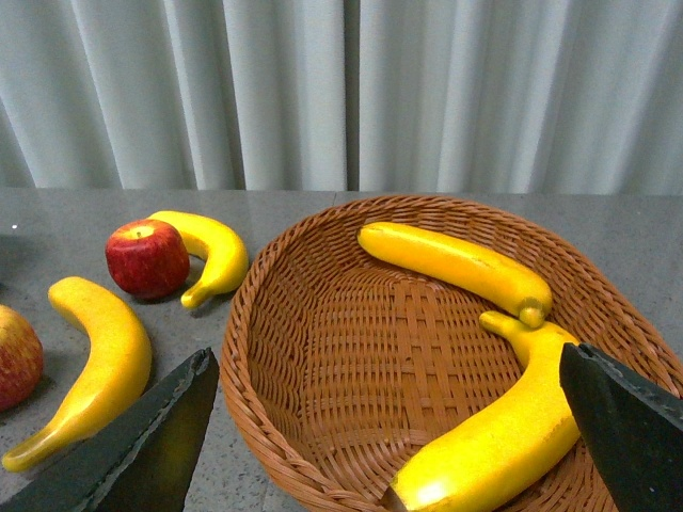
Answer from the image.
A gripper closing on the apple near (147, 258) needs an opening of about 2.6 in.
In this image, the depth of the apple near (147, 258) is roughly 14.2 in.
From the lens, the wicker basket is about 12.1 in away.
